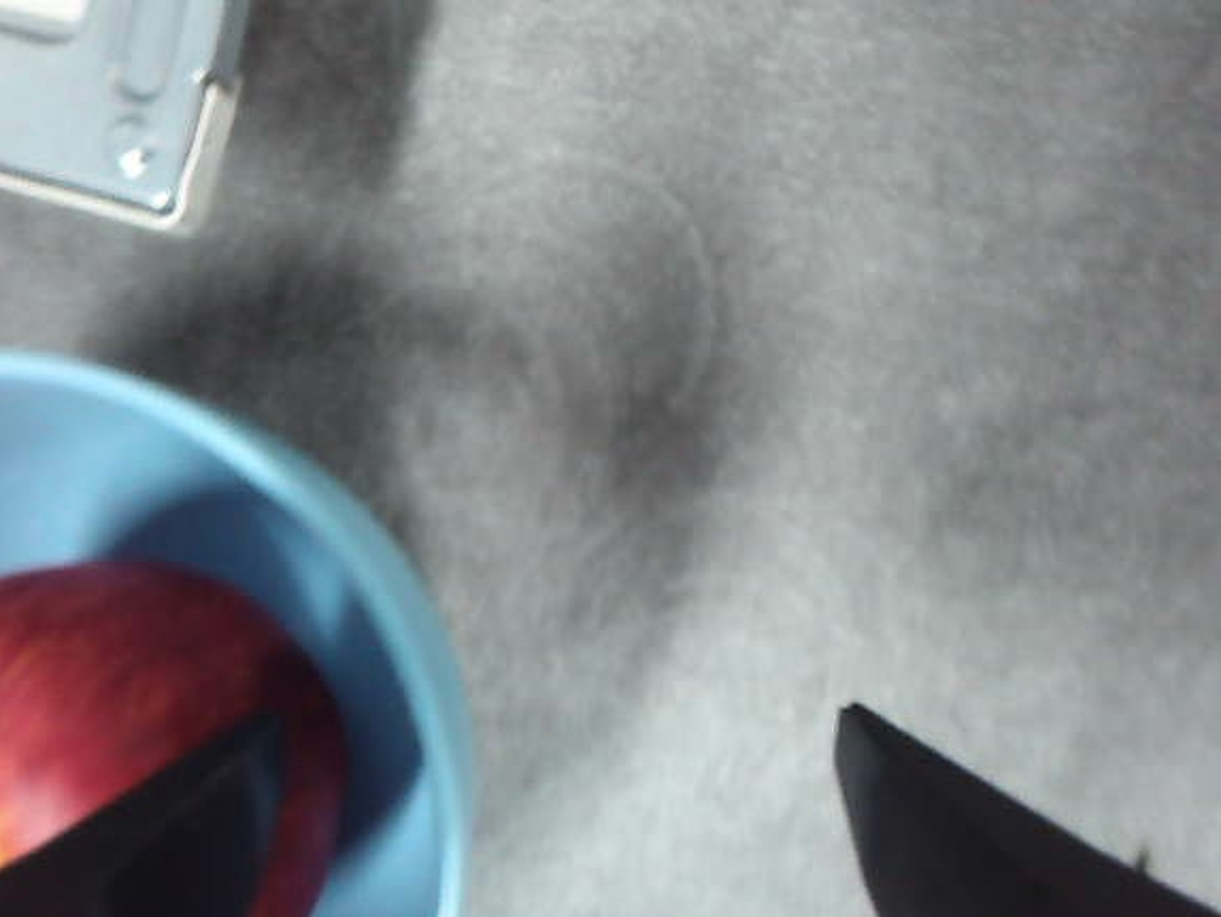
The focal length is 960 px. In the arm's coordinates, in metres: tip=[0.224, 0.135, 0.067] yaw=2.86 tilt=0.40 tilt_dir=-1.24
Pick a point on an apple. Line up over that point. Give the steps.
Apple: at (60, 681)
Where the gripper would land: (621, 667)
Gap right in the picture ~ -0.057 m
Gap up in the picture ~ 0.009 m
Picture right, in the arm's axes = (cos(yaw), sin(yaw)) = (cos(2.86), sin(2.86)) = (-0.961, 0.278)
Picture up, in the arm's axes = (-sin(yaw), cos(yaw)) = (-0.278, -0.961)
Move = gap right * picture right + gap up * picture up = -0.057 * (-0.961, 0.278) + 0.009 * (-0.278, -0.961) = (0.052, -0.024) m
Goal = tip + move = (0.224, 0.135) + (0.052, -0.024) = (0.276, 0.111) m
Length of the move = sqrt(0.052**2 + (-0.024)**2) = 0.057 m
Lined up before the move (within 0.02 m)? 0.057 >= 0.02, so no
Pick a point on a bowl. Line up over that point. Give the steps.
Bowl: at (9, 458)
Where the gripper would land: (621, 667)
Gap right in the picture ~ -0.094 m
Gap up in the picture ~ 0.035 m
Picture right, in the arm's axes = (cos(yaw), sin(yaw)) = (cos(2.86), sin(2.86)) = (-0.961, 0.278)
Picture up, in the arm's axes = (-sin(yaw), cos(yaw)) = (-0.278, -0.961)
Move = gap right * picture right + gap up * picture up = -0.094 * (-0.961, 0.278) + 0.035 * (-0.278, -0.961) = (0.081, -0.060) m
Goal = tip + move = (0.224, 0.135) + (0.081, -0.060) = (0.305, 0.075) m
Length of the move = sqrt(0.081**2 + (-0.060)**2) = 0.101 m
Lined up before the move (within 0.02 m)? 0.101 >= 0.02, so no
